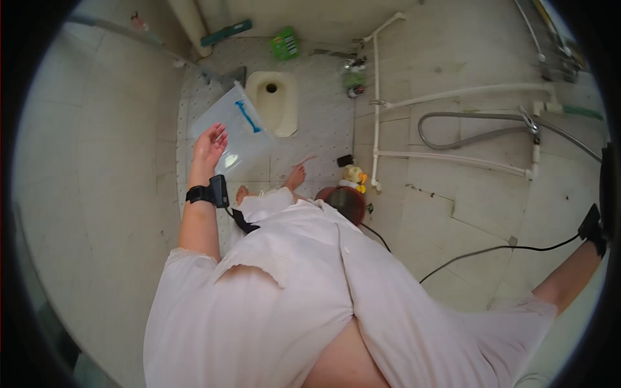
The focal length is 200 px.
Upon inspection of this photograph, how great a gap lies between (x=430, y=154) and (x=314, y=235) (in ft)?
2.263

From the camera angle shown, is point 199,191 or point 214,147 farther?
point 214,147

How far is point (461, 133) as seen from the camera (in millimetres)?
569

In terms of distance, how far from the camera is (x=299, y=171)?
1.367 m

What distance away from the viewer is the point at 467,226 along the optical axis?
566 mm

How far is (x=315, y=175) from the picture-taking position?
1401 mm

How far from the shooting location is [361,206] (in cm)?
131.2

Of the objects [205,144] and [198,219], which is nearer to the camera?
[198,219]

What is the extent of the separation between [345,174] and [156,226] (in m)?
1.267

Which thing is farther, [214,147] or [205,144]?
[214,147]

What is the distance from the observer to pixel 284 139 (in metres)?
1.304

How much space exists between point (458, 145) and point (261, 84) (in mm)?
1331

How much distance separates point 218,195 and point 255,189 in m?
0.980

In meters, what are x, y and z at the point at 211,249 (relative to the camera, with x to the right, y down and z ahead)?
(-0.203, 0.109, 0.346)

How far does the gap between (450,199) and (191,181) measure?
0.845 meters

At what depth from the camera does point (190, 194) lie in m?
0.372

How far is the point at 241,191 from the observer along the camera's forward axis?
4.190ft

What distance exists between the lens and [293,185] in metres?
1.367

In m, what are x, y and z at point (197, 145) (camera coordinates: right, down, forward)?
(-0.289, -0.119, 0.418)

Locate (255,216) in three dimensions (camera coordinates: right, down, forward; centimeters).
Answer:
(-14.7, 5.6, 48.3)

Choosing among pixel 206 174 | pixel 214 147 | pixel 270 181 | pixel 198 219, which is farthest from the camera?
pixel 270 181

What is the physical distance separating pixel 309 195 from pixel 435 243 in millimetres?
924

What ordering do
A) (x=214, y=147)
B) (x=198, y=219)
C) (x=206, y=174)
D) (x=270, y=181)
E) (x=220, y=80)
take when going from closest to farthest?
1. (x=198, y=219)
2. (x=206, y=174)
3. (x=214, y=147)
4. (x=220, y=80)
5. (x=270, y=181)
